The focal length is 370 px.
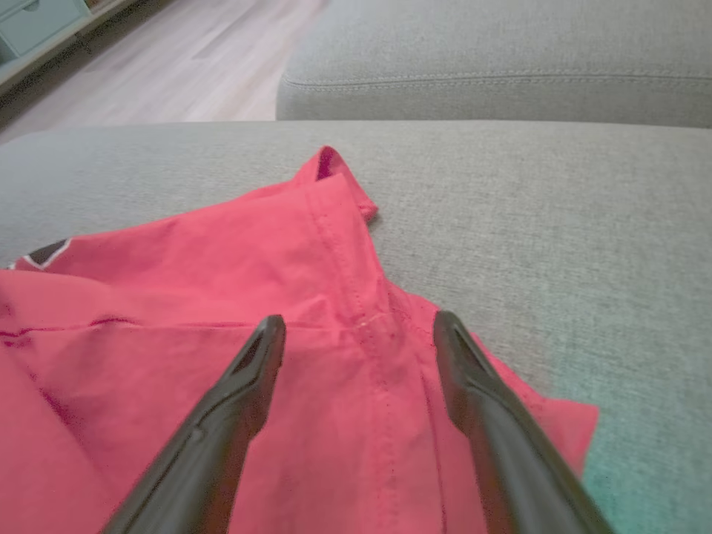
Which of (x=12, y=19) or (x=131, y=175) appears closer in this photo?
(x=131, y=175)

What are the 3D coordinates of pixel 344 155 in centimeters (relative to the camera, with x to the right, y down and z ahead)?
(-0.7, -7.0, 23.5)

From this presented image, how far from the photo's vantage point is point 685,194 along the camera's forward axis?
0.527ft

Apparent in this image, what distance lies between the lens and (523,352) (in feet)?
0.402

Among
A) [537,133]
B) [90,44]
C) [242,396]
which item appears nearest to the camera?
[242,396]

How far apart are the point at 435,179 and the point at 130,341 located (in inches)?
6.25

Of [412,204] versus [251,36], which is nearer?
[412,204]

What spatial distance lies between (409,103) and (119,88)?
5.479 feet

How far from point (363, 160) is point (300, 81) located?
0.249 meters

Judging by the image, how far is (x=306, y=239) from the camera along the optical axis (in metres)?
0.136

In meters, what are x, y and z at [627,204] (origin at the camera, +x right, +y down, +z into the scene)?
(0.120, -0.028, 0.162)

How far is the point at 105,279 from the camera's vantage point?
0.177 m

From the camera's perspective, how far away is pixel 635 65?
0.988 feet

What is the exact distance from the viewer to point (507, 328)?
0.130 metres

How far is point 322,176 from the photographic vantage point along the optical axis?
18.5 cm

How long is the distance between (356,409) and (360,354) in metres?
0.017

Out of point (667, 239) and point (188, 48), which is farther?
point (188, 48)

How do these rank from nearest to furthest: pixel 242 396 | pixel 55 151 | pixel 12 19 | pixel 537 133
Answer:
pixel 242 396 < pixel 537 133 < pixel 55 151 < pixel 12 19

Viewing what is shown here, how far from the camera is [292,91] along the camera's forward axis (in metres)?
0.425

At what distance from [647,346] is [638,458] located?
0.123 ft

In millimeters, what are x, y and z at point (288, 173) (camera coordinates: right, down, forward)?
(-42, -57, 229)

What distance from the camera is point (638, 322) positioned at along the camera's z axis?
122mm

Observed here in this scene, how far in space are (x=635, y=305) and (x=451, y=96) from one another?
28.7 cm
